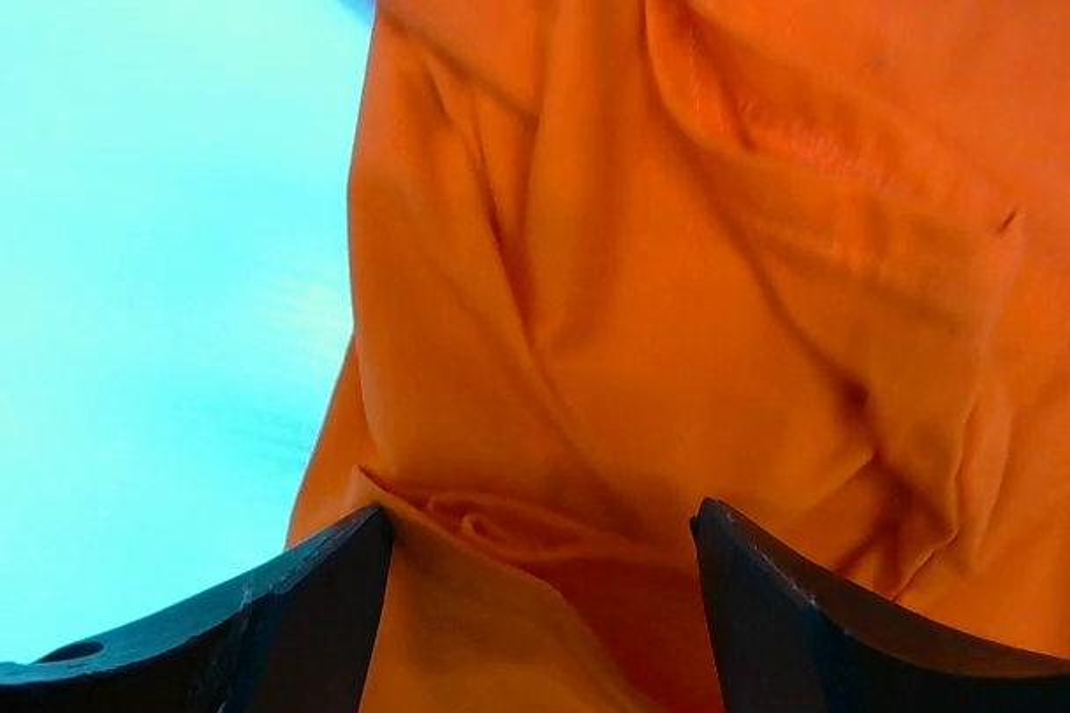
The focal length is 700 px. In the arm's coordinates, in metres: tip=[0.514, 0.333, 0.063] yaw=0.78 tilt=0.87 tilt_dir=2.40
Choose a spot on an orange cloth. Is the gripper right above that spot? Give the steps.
Orange cloth: at (771, 256)
Going straight down, the gripper lands at: (547, 511)
Error right in the image ≈ 0.051 m
Error up in the image ≈ 0.056 m
Image right, in the arm's axes = (cos(yaw), sin(yaw)) = (cos(0.78), sin(0.78)) = (0.711, 0.703)
Image up, in the arm's axes = (-sin(yaw), cos(yaw)) = (-0.703, 0.711)
Move = error right · image right + error up · image up = 0.051 · (0.711, 0.703) + 0.056 · (-0.703, 0.711) = (-0.003, 0.076) m
Target = tip + move = (0.514, 0.333) + (-0.003, 0.076) = (0.511, 0.409) m
Distance to move = √((-0.003)² + 0.076²) = 0.076 m
Lined up (within 0.02 m)? 0.076 ≥ 0.02, so no
